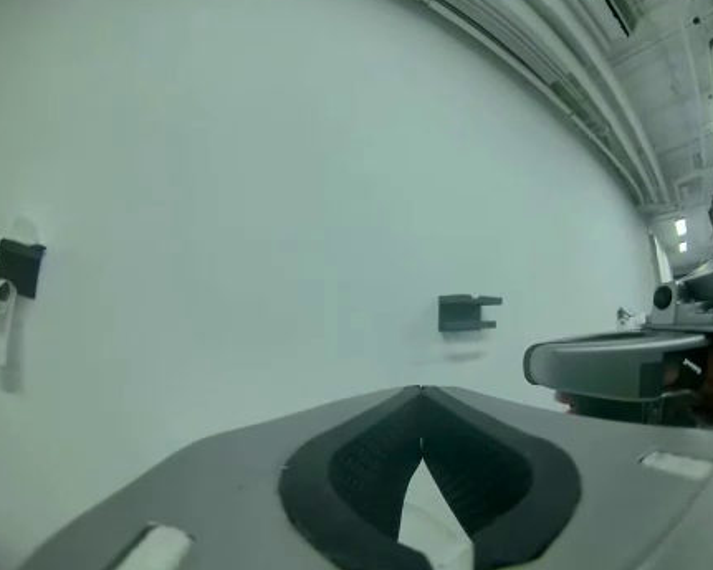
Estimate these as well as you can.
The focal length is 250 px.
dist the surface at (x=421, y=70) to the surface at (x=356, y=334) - 0.991 metres
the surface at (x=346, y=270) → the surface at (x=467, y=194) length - 0.503 metres
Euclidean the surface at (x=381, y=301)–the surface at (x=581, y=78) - 1.867 metres
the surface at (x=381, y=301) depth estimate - 0.605 metres
